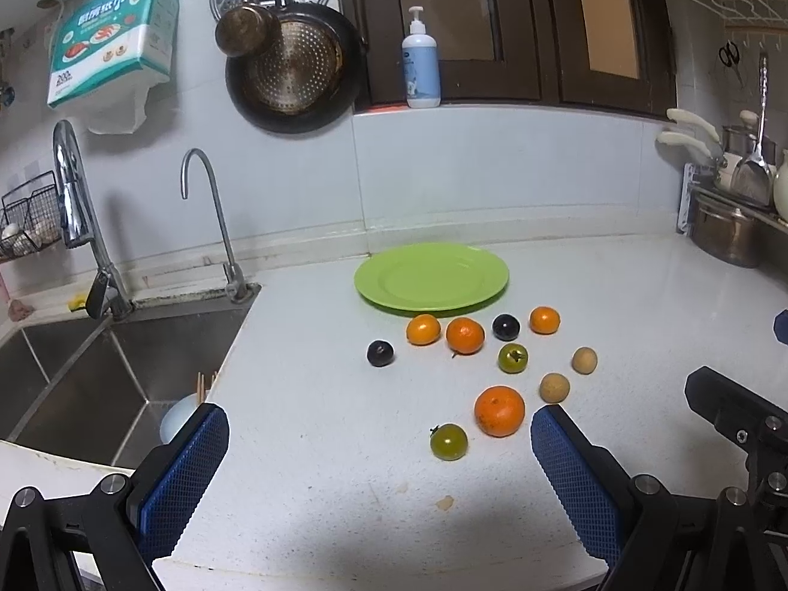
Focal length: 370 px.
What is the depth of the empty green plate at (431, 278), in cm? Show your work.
Actual size ≈ 21.5 cm
Edge pixels: (353, 281), (509, 276)
Size in pixels = √((509 - 353)² + (281 - 276)²) = 156 px
Depth = focal length · actual size / size in pixels = 370 · 21.5 / 156 = 51.0 cm
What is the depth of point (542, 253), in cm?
58.5
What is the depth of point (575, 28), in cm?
50.5
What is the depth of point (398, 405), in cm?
31.9
